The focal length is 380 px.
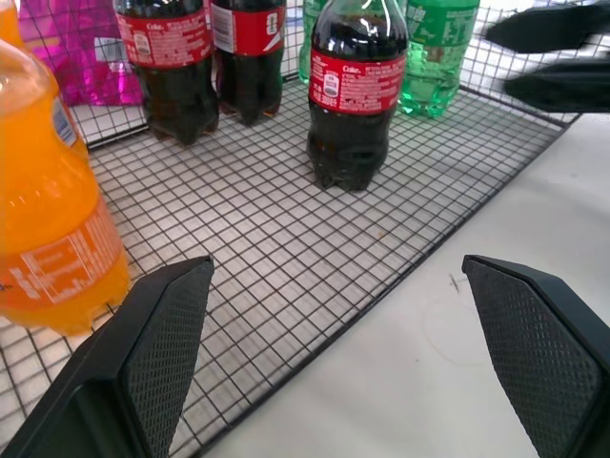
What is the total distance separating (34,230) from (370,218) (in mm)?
195

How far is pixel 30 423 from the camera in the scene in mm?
53

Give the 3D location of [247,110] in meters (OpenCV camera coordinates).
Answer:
(-0.049, -0.104, 0.324)

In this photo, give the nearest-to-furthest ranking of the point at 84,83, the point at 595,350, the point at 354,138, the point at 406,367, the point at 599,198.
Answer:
the point at 595,350
the point at 406,367
the point at 354,138
the point at 599,198
the point at 84,83

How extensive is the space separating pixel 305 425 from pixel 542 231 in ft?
0.696

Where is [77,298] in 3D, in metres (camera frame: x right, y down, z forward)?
(-0.104, 0.031, 0.173)

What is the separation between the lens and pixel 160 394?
6.9 centimetres

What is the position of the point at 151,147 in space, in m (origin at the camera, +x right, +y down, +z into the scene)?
(-0.130, -0.072, 0.321)

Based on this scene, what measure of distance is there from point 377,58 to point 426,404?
186 millimetres

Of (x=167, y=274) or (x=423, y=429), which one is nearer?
(x=167, y=274)

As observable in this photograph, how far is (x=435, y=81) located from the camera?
333 mm

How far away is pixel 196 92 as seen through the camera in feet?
0.924

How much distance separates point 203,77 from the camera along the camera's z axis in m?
0.281

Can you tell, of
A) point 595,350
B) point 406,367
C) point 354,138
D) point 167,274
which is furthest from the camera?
point 354,138

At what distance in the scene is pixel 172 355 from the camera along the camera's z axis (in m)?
0.075

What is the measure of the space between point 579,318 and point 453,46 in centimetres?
31.0

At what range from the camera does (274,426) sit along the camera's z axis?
6.61 inches

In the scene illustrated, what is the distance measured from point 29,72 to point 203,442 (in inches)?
6.34

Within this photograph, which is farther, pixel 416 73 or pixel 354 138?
pixel 416 73

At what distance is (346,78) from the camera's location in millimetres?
222

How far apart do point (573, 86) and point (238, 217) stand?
0.676ft

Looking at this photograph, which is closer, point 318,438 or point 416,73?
point 318,438

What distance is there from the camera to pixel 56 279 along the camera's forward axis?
160mm
